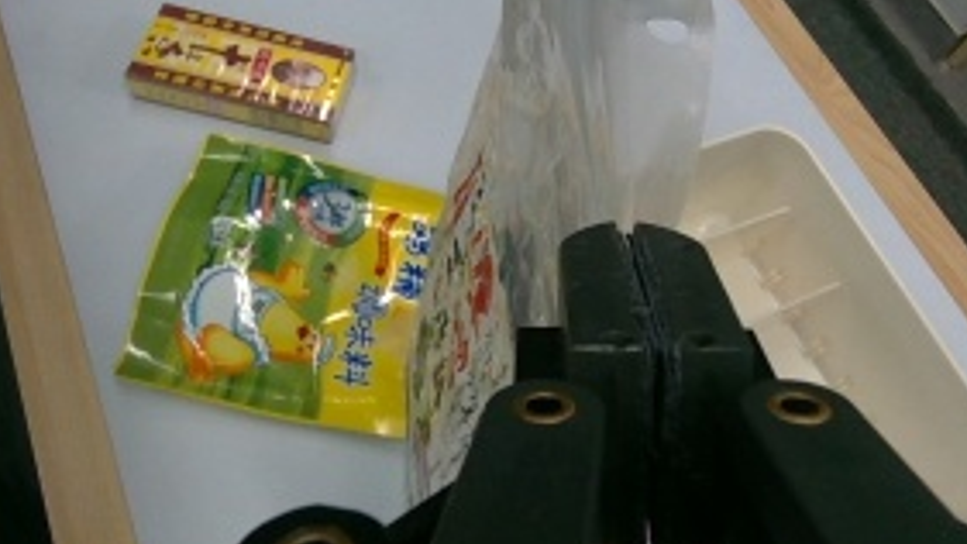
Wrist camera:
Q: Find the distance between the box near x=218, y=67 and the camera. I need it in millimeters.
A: 444 millimeters
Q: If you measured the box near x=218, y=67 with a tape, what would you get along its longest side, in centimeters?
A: 12.0 centimeters
